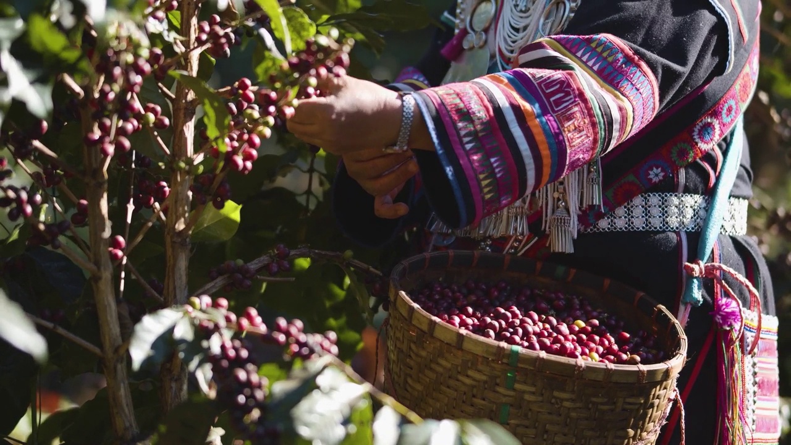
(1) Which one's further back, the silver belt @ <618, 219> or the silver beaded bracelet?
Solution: The silver belt.
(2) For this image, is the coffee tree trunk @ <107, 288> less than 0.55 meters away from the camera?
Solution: Nope.
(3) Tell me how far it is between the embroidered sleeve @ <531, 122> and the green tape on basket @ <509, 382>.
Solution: Approximately 0.27 meters.
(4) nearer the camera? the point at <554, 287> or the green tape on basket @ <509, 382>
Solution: The green tape on basket @ <509, 382>.
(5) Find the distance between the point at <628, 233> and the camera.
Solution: Approximately 1.42 meters.
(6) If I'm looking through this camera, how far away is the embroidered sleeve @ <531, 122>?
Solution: Approximately 1.25 meters.
